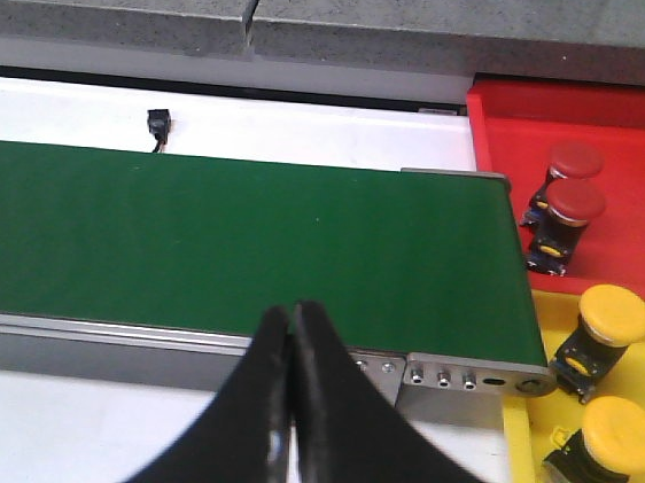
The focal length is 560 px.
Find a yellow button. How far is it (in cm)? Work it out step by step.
Pixel: (618, 317)
Opposite edges: (601, 284), (630, 343)
Span in the image = √((630 - 601)² + (343 - 284)²) = 66 px
Physical span ≈ 3.6 cm
Distance from the camera = focal length · physical span / span in the image = 560 · 3.6 / 66 = 30.5 cm
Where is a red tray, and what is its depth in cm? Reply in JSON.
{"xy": [518, 118], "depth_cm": 56.5}
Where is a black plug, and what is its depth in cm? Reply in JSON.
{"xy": [158, 118], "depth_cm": 55.4}
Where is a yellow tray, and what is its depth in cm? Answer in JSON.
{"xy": [530, 419], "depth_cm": 35.4}
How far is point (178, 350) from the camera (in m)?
0.33
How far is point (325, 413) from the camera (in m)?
0.07
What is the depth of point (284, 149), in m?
0.54
